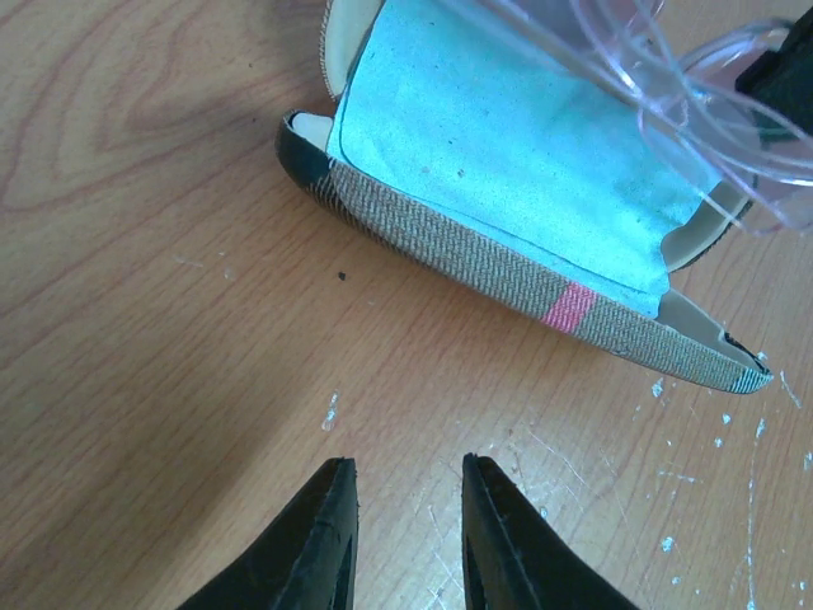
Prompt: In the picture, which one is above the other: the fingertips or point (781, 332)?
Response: point (781, 332)

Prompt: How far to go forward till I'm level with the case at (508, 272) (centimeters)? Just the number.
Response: 3.8

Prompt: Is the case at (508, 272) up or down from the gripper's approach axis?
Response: up

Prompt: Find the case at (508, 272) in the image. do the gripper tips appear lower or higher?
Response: lower

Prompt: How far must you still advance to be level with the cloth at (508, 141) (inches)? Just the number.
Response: 3.7

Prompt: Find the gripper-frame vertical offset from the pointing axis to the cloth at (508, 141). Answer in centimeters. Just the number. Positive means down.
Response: -5.3

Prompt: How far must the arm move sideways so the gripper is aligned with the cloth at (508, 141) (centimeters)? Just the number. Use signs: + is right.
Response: 3.1

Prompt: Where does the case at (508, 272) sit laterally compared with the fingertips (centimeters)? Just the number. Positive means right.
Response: 2.3

